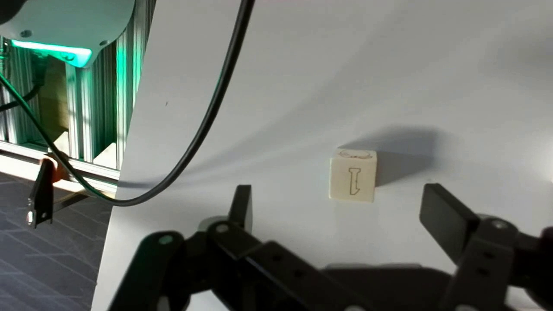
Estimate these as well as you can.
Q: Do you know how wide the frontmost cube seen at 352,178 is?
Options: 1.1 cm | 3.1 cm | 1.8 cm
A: 3.1 cm
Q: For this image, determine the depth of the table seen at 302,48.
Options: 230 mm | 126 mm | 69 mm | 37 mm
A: 230 mm
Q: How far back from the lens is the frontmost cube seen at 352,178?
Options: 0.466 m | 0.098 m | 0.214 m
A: 0.214 m
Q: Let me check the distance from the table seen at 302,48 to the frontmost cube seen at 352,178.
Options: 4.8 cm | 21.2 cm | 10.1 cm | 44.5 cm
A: 10.1 cm
